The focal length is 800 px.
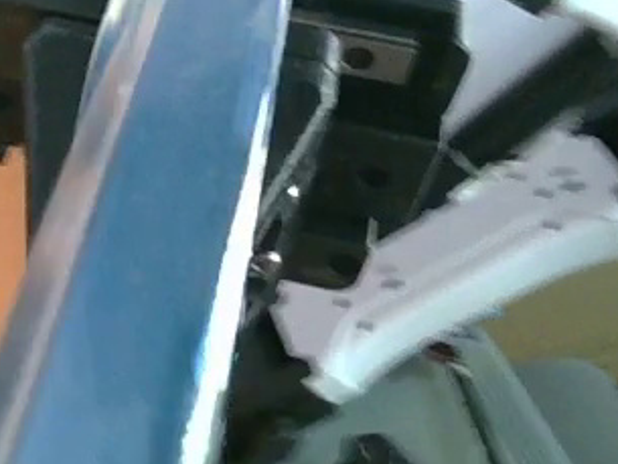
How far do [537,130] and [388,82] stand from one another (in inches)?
24.96

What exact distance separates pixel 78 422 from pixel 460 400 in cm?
95.8

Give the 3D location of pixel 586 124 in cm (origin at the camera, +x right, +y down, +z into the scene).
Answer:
(14.5, -5.7, 44.2)

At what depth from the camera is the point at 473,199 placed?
455 millimetres

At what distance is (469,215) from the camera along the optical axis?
1.479 ft

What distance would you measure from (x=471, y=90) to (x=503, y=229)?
0.35m

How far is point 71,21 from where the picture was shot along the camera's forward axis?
0.13 m

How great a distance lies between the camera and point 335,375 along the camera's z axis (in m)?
0.44

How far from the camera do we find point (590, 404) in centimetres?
143.1

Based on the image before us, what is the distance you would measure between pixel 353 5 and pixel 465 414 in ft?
2.82

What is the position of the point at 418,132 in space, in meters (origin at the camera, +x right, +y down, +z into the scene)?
(0.021, -0.020, 0.161)

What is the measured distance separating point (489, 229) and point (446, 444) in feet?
1.62

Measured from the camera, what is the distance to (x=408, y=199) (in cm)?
17.3

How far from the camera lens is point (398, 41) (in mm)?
149

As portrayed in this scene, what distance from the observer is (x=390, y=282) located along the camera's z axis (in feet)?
1.49

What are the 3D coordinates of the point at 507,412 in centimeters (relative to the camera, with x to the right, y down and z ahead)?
(33.4, 30.8, 144.2)

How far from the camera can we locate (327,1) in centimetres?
15.0
